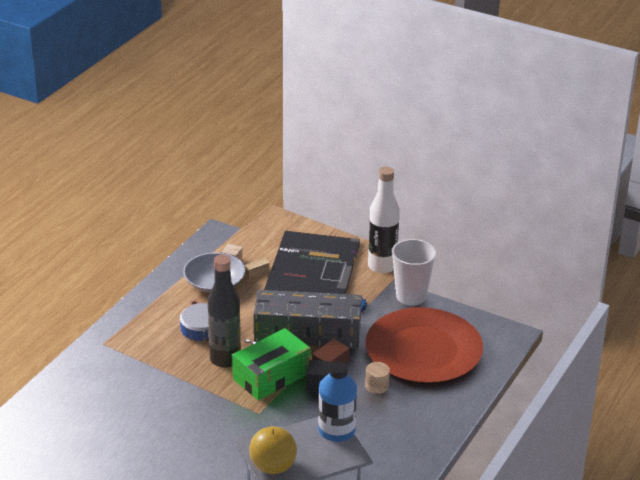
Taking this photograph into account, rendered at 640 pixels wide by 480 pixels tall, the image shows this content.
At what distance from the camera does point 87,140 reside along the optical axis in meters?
5.17

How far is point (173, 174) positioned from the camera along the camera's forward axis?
500.3 centimetres

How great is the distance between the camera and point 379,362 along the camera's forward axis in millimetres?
2816

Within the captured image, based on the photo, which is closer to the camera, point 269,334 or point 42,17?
point 269,334

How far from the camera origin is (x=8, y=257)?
4610 millimetres

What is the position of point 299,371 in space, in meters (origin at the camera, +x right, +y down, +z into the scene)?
(-0.038, 0.246, 2.824)

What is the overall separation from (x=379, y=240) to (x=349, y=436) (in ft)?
1.98

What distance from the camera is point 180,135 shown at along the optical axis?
17.080 feet

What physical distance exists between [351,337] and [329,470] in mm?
438

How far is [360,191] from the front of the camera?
3458 millimetres

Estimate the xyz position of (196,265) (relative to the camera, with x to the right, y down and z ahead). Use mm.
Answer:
(-253, 52, 3095)

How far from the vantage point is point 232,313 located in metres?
2.79

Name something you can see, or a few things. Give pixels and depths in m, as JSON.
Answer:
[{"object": "box", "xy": [309, 316], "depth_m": 2.876}, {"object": "cylinder", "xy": [377, 377], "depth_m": 2.783}]

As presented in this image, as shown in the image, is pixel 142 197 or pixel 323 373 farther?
pixel 142 197

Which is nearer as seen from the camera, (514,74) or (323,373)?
(323,373)

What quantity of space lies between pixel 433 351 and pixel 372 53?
2.332 ft

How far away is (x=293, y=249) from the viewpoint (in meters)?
3.16

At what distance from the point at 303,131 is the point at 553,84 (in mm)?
648
